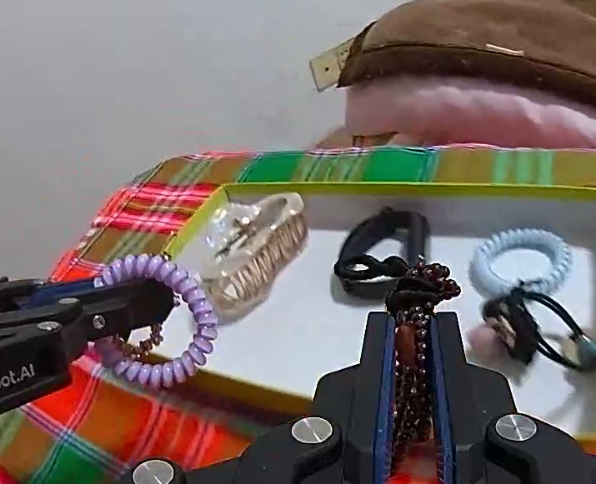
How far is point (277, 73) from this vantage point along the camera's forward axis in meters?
1.201

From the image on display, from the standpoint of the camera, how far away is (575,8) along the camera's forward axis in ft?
1.620

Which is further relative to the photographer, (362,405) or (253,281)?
(253,281)

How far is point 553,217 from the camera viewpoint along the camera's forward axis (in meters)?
0.266

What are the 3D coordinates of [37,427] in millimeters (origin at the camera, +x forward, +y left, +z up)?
(300, 181, -125)

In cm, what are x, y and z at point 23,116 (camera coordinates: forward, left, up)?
(86.1, 53.5, 22.0)

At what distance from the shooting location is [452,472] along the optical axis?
7.2 cm

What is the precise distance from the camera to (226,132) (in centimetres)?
116.9

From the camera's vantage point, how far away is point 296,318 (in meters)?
0.298

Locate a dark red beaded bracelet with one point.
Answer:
(414, 300)

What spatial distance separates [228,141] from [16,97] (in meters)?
0.513

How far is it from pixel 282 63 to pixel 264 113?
131 millimetres

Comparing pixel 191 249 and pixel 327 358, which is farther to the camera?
pixel 191 249

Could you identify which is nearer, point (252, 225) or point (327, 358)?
point (327, 358)

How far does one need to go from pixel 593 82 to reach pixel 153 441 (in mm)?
457

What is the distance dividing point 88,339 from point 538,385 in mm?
189

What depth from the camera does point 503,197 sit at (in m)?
0.278

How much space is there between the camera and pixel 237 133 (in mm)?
1190
